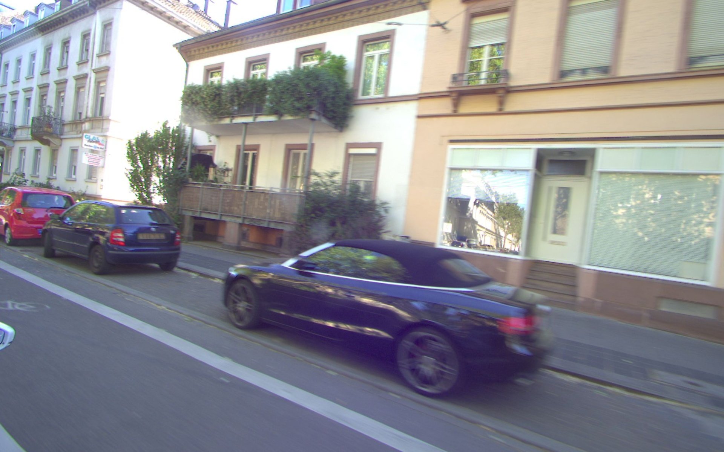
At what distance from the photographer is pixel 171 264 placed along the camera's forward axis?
8.65 metres

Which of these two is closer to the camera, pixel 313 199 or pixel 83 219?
pixel 83 219

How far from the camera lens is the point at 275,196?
11.5m

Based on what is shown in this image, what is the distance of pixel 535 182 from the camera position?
9.81 meters

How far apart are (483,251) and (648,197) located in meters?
3.62

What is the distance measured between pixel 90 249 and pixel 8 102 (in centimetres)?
3284

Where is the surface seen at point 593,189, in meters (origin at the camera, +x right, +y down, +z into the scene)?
(5.67, -1.11, 9.19)

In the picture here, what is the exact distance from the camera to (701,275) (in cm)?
745

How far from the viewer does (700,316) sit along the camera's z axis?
24.1 ft

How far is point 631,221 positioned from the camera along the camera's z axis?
8.05 meters

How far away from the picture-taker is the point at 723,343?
7.07m

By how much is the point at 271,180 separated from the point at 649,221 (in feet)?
36.8

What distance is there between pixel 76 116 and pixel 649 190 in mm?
28954

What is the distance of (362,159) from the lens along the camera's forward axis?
11.8 m

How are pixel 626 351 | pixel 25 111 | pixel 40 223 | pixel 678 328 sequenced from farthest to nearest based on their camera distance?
pixel 25 111, pixel 40 223, pixel 678 328, pixel 626 351

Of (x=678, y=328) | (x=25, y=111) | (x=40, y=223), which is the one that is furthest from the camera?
(x=25, y=111)

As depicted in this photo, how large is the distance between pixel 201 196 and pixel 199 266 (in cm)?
487

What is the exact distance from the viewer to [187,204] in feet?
45.5

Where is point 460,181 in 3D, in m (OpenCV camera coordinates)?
(2.61, -1.43, 10.06)

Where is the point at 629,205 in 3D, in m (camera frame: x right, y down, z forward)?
(5.77, -0.63, 8.07)

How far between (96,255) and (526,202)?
9.66 meters

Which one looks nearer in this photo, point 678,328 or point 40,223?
point 678,328

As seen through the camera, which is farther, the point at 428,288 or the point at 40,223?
the point at 40,223
